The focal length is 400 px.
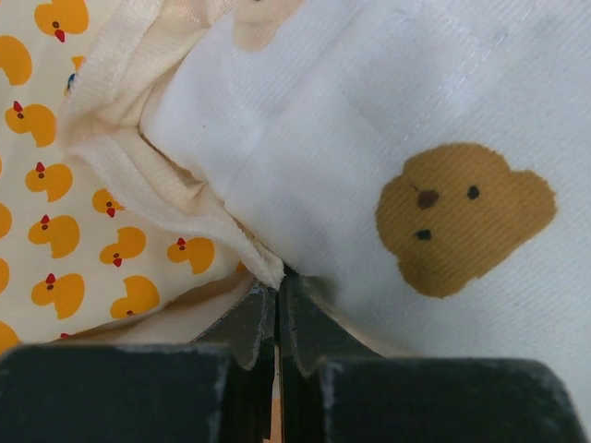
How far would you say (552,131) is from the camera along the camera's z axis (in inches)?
3.66

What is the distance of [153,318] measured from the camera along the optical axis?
0.440ft

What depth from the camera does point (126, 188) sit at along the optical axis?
4.88 inches

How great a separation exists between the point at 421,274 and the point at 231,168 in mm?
61

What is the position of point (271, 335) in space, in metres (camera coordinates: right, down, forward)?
(-0.005, 0.025, 0.086)

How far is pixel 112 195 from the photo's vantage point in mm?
125

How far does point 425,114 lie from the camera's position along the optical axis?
0.096 m

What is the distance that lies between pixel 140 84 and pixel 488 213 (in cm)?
10.9

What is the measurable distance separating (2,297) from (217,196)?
0.077 metres

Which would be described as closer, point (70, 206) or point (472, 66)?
point (472, 66)

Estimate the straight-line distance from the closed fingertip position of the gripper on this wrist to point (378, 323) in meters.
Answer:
0.046

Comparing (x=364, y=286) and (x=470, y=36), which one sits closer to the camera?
(x=470, y=36)

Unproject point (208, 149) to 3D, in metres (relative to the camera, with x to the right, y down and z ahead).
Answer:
(-0.026, -0.021, 0.117)

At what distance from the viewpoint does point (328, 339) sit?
3.15 inches

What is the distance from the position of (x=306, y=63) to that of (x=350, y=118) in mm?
19

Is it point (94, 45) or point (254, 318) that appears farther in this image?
point (94, 45)

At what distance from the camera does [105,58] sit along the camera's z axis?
0.122 m

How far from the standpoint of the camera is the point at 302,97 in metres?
0.104

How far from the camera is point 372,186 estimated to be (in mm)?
104

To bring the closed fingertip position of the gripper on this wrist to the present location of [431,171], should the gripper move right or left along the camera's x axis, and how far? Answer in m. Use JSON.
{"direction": "right", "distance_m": 0.040}

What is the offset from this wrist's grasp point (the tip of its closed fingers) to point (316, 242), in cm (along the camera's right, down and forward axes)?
(1.2, -1.3, -3.5)

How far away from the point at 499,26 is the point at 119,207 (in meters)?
0.119

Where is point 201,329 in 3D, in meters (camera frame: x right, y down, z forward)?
(-0.031, 0.036, 0.130)

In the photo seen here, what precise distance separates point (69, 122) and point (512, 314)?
14.4cm
